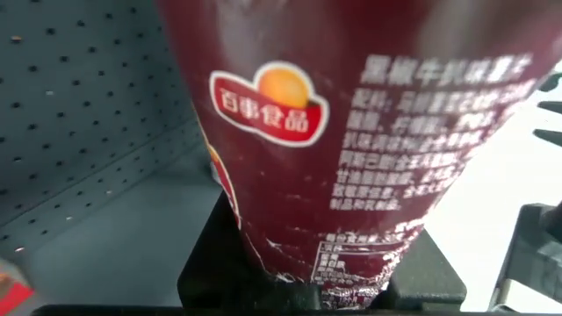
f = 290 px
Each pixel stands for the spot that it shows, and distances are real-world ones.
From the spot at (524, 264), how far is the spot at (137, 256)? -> 0.540 metres
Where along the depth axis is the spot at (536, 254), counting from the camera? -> 0.433 metres
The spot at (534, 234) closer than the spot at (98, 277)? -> no
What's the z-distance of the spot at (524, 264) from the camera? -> 0.422 metres
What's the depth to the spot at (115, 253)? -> 0.315 metres
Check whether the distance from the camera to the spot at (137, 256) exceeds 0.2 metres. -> yes
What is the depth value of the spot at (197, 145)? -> 0.442 metres
